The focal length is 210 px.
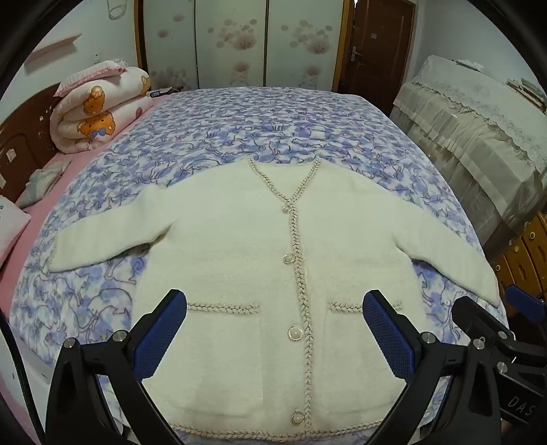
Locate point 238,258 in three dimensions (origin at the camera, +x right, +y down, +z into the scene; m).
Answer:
(-0.060, 0.047, 0.372)

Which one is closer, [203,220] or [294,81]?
[203,220]

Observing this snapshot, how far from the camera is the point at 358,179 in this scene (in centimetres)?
53.3

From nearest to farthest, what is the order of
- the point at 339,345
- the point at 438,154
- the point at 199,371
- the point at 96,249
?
the point at 199,371 → the point at 339,345 → the point at 96,249 → the point at 438,154

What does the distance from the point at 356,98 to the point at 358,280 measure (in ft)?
4.55

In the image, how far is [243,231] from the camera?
41.6 cm

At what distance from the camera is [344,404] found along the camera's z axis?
0.22 metres

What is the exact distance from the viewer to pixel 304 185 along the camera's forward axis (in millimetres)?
512

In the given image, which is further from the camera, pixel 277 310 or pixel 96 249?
pixel 96 249

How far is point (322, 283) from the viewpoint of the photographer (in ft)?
1.13

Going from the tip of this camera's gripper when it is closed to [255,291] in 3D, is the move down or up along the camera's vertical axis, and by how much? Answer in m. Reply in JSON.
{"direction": "down", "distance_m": 0.060}

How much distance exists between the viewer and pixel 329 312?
1.015 ft

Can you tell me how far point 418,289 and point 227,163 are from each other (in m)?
0.58

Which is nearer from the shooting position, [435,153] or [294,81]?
[435,153]

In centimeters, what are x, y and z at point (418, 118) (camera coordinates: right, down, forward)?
(112.2, -87.7, 115.4)

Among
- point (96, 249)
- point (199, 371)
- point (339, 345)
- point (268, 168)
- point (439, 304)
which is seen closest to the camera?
point (199, 371)

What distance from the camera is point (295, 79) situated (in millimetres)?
1695

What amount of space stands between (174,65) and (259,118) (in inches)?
68.86

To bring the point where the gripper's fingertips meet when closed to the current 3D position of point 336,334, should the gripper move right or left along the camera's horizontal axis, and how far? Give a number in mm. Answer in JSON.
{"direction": "right", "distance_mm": 98}

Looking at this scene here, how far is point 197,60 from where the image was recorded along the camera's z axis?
1.50 meters

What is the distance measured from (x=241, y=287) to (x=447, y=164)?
1343 mm

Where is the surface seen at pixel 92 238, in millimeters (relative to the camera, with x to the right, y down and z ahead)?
(-452, 16, 384)

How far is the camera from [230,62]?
5.093ft

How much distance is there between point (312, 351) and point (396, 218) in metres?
0.36

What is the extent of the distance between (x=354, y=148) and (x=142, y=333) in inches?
30.31

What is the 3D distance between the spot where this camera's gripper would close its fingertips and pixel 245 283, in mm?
220

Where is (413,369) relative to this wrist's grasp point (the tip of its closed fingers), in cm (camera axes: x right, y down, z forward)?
(5.2, 1.6, -7.8)
